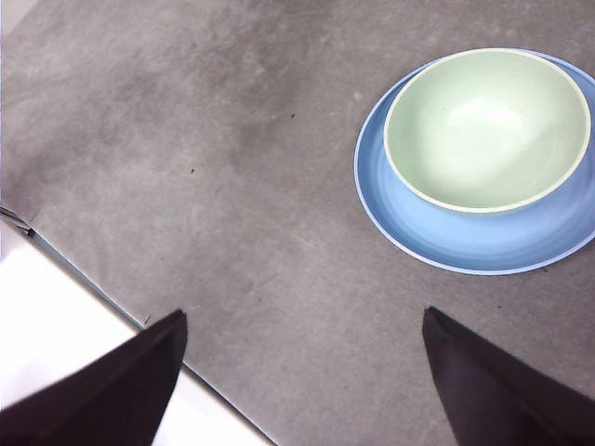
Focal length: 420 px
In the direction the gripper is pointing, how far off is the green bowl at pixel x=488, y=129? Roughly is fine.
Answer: Roughly 26 centimeters.
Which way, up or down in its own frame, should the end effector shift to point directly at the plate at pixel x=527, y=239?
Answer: It's down.
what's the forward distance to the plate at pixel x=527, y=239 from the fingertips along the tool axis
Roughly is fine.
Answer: 19 centimeters more.
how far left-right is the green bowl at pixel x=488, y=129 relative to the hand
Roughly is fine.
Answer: 16 centimeters to the right, more or less.
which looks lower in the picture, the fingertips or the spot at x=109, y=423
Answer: In the picture, the spot at x=109, y=423 appears lower than the fingertips.
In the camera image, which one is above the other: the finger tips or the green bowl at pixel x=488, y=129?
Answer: The green bowl at pixel x=488, y=129 appears above the finger tips in the camera image.
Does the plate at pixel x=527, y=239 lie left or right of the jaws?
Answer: Easy: right.
